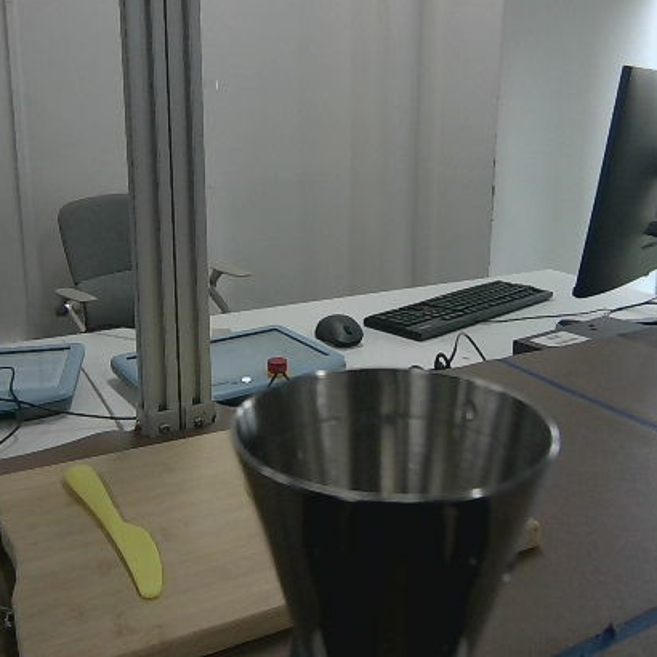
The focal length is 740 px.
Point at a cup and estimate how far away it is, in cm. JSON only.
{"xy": [391, 479], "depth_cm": 17.0}
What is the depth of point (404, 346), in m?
1.26
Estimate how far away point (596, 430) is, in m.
0.70
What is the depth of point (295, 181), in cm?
289.0
